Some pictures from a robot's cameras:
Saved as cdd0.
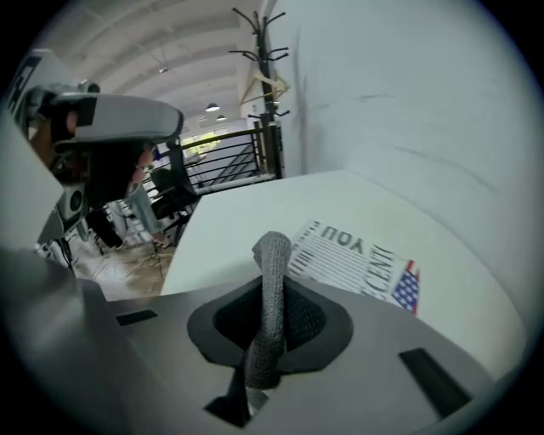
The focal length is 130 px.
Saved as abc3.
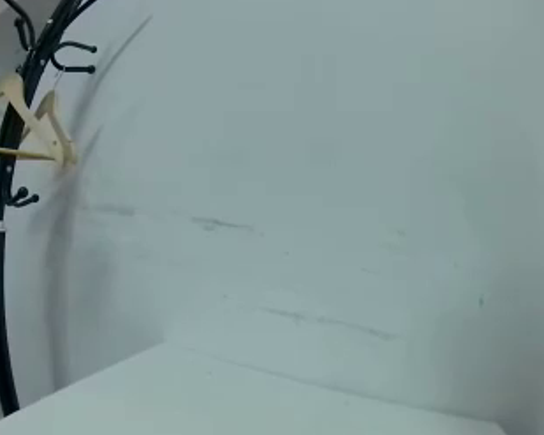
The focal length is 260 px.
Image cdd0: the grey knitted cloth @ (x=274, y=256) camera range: 9.9 cm
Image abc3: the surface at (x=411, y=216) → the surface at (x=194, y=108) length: 52.6 cm
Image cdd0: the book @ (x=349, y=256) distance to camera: 17.2 cm
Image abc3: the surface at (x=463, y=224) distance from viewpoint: 44.9 cm
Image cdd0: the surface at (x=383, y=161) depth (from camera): 31.4 cm
